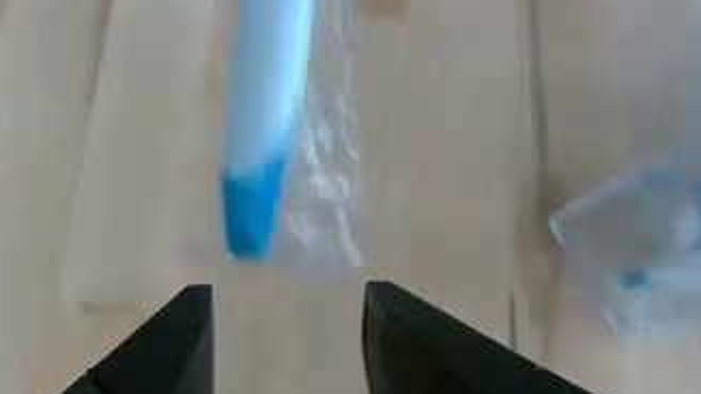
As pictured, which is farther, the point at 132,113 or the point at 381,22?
the point at 381,22

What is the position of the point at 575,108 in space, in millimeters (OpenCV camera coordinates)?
(94, -38, 318)

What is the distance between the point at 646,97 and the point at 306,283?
0.559ft

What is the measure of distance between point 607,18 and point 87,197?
0.793 feet

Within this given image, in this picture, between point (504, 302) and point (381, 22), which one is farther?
point (381, 22)

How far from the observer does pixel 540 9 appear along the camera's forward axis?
1.085 feet

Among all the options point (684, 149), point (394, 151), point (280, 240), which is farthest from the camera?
point (684, 149)

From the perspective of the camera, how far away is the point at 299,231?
0.913ft

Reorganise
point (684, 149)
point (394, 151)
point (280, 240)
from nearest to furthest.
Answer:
point (280, 240) → point (394, 151) → point (684, 149)

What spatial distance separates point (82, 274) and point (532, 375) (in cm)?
21.5

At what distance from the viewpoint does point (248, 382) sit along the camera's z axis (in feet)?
0.841

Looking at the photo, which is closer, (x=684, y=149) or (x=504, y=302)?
(x=504, y=302)

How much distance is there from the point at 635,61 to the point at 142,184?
0.221 metres

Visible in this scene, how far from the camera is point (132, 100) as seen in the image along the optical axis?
0.282 metres

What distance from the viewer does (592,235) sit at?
300 millimetres

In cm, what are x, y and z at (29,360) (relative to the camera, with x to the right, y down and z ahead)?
(-11.8, 6.1, 24.3)

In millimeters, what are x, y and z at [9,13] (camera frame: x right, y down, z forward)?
(-147, -79, 283)

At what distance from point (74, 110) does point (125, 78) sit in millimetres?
26

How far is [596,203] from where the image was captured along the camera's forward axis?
30.5cm

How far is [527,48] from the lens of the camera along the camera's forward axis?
12.72 inches

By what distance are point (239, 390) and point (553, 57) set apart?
197 mm

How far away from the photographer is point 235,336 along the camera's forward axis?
0.855 ft

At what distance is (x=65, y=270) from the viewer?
25.5 centimetres
